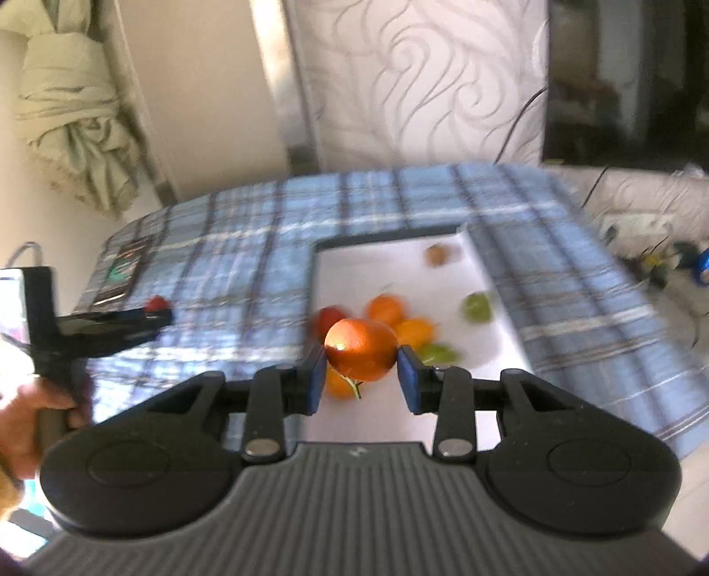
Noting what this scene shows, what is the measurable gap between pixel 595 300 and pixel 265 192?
1.675 feet

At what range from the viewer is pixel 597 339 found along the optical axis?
25.6cm

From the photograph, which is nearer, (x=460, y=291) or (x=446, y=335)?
(x=446, y=335)

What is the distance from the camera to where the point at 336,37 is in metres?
0.494

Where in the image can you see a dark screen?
(629, 75)

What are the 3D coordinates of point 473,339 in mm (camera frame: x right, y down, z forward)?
(103, 62, 285)

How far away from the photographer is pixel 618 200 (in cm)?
68.6

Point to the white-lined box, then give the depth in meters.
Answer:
[399,262], 0.376 meters

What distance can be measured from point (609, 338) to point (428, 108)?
1.736 feet

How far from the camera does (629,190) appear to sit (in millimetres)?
660

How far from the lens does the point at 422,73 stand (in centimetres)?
54.1

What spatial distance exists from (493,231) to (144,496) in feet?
1.430

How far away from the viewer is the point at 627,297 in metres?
0.288

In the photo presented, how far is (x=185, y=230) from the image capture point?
51.6cm

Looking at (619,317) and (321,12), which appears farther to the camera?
(321,12)

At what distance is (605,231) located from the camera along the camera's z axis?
2.458 ft

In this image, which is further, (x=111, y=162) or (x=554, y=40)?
(x=111, y=162)

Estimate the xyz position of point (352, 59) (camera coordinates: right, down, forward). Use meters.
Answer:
(-0.015, -0.399, 0.526)

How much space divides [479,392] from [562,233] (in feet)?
1.298
